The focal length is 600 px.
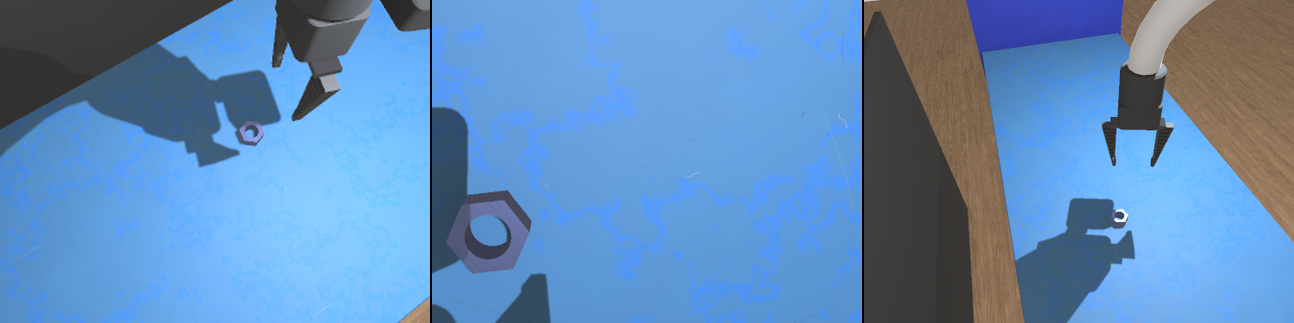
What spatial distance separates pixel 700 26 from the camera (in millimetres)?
270

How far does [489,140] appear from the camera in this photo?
0.879 ft

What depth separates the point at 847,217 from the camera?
299mm

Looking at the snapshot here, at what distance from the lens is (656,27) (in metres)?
0.27

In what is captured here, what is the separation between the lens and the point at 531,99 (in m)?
0.27

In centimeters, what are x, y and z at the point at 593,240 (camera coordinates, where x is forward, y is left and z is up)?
(28.4, 2.6, -3.7)

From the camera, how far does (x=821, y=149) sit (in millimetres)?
290

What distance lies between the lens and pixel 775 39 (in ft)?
0.91

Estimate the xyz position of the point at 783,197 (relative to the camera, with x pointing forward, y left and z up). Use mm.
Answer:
(293, -65, -17)

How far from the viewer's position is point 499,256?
0.26 metres

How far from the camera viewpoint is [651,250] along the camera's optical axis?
0.29 m

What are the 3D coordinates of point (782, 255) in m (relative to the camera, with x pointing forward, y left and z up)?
(0.299, -0.065, -0.045)
